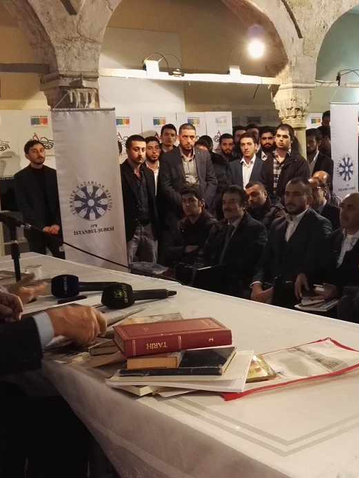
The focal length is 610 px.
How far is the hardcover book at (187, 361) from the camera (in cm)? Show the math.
Opposite edges: (126, 363), (229, 362)
Physical span across the view ≈ 24.3 cm
Span in the image = √((229 - 126)² + (363 - 362)²) = 103 px
Depth = focal length · physical span / span in the image = 610 · 24.3 / 103 = 143.9 cm
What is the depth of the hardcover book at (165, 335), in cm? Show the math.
Opposite edges: (114, 341), (231, 332)
Physical span across the view ≈ 27.3 cm
Span in the image = √((231 - 114)² + (341 - 332)²) = 117 px
Depth = focal length · physical span / span in the image = 610 · 27.3 / 117 = 142.3 cm
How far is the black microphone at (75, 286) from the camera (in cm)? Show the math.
Opposite edges: (50, 287), (118, 282)
Physical span across the view ≈ 28.9 cm
Span in the image = √((118 - 50)² + (287 - 282)²) = 68 px
Depth = focal length · physical span / span in the image = 610 · 28.9 / 68 = 259.2 cm
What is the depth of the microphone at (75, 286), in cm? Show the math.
Opposite edges: (50, 282), (118, 282)
Physical span across the view ≈ 28.8 cm
Span in the image = 118 - 50 = 68 px
Depth = focal length · physical span / span in the image = 610 · 28.8 / 68 = 258.4 cm
